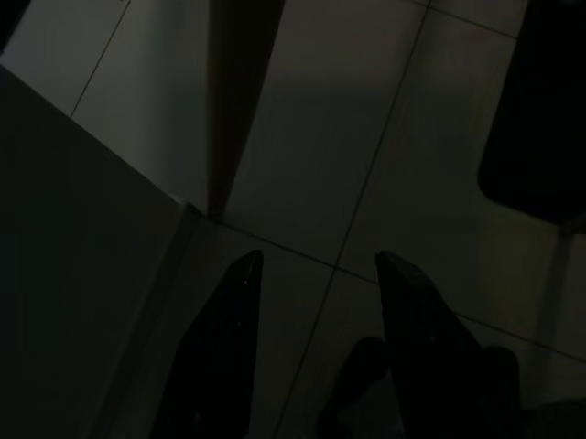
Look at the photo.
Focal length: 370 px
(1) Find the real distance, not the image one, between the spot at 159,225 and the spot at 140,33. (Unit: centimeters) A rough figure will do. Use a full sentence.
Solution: Taking depth into account, the spot at 159,225 and the spot at 140,33 are 48 cm apart.
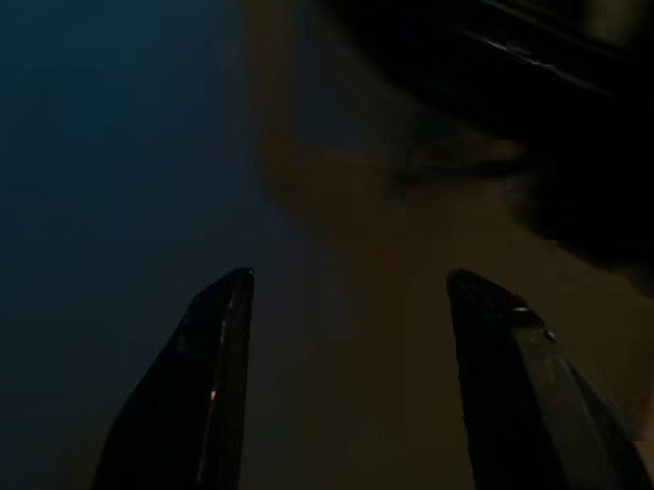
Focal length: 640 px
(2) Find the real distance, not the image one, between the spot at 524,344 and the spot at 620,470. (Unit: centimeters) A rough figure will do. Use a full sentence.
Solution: Taking depth into account, the spot at 524,344 and the spot at 620,470 are 2 cm apart.
